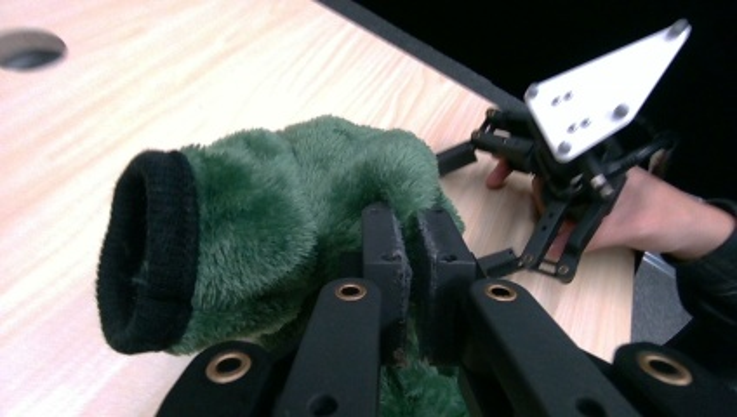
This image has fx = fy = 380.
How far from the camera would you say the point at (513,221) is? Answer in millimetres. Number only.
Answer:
329
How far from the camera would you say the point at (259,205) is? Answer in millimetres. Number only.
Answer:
111
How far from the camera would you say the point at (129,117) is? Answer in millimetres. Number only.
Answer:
280
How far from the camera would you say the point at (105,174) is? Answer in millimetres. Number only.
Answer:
251
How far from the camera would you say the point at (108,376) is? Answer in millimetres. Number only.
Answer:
193
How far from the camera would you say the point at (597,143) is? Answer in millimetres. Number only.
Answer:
215
